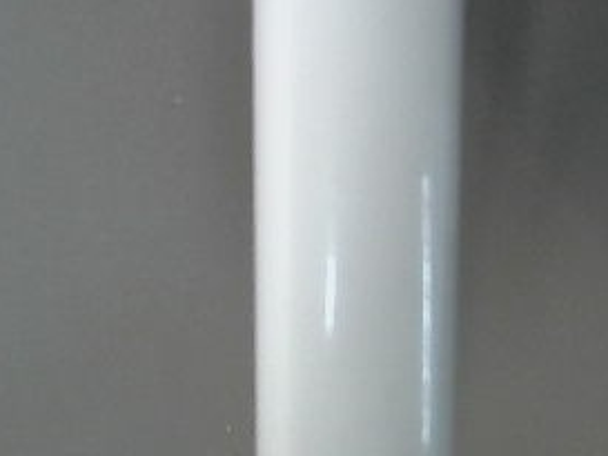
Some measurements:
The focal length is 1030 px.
**Question:** When you look at this picture and think about how far things are from the camera, which would you say is nearer, the point at (301, 63) or the point at (79, 219)?
**Answer:** The point at (301, 63).

**Question:** Tell me the distance from the camera to the point at (337, 132).
**Answer:** 12cm.

**Question:** Range to the point at (154, 7)?
**Answer:** 19cm.

**Question:** distance between the point at (337, 132) and the point at (21, 325)?
**Answer:** 12cm.

**Question:** The point at (30, 374) — depth?
**Answer:** 22cm.

